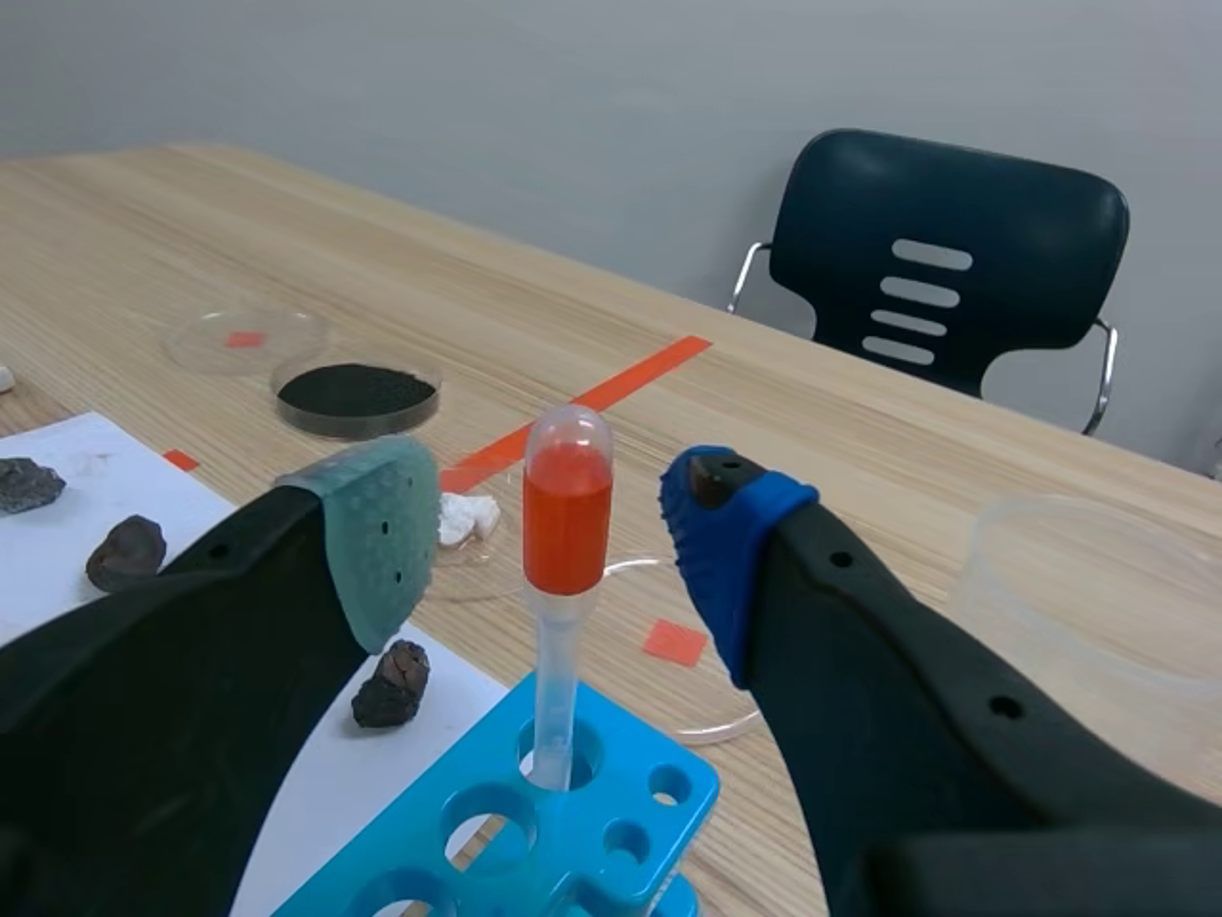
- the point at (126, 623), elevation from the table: 17.1 cm.
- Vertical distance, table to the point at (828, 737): 15.4 cm.
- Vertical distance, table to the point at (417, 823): 7.6 cm.
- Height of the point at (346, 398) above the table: 0.0 cm.
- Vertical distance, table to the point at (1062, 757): 17.4 cm.
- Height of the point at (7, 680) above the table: 17.1 cm.
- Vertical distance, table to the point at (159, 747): 16.0 cm.
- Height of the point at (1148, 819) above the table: 17.5 cm.
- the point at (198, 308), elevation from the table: 0.0 cm.
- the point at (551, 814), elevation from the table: 7.5 cm.
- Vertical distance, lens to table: 21.5 cm.
